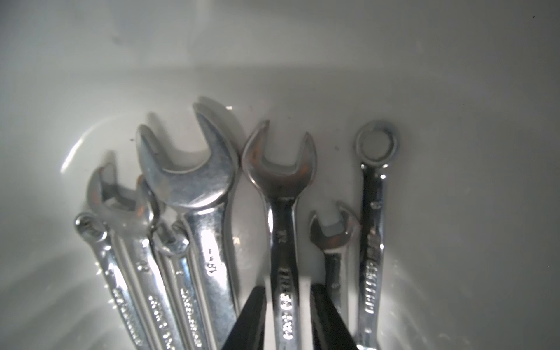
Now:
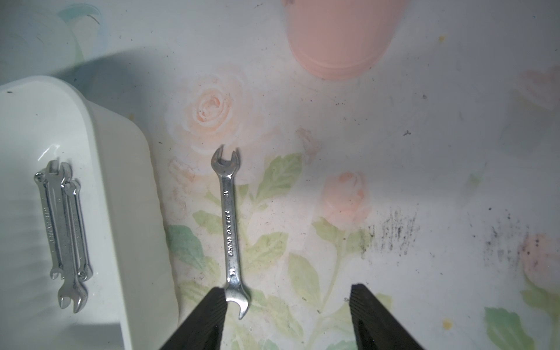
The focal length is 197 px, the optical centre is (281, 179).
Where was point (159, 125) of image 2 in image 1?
[446, 128]
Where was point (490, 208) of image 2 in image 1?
out of view
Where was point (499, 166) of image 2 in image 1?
out of view
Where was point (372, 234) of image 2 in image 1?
out of view
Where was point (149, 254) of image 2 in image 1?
out of view
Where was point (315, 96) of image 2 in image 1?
out of view
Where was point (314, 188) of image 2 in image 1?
out of view
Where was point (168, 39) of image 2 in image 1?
out of view
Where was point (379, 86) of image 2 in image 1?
out of view
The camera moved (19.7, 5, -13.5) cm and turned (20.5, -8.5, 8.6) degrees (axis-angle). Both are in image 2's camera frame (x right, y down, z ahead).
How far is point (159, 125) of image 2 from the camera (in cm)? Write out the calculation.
Match in image 1: (446, 128)
Lens distortion: small
Corrected for the turn = (446, 128) rotated by (-20.5, 8.5, -8.6) degrees = (486, 169)
Disparity in x = 486 - 159 = 327 px
Pixels from centre = 486 - 281 = 205 px
Depth = (focal length · move right - pixels from centre · move ahead) / disparity = (197 · 19.7 - 205 · (-13.5)) / 327 = (3880.9 - (-2767.5)) / 327 = 6648.4 / 327 = 20.3 cm
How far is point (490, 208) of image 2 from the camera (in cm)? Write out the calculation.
Match in image 1: out of view, so can't triangulate
Depth ≈ 16.0 cm
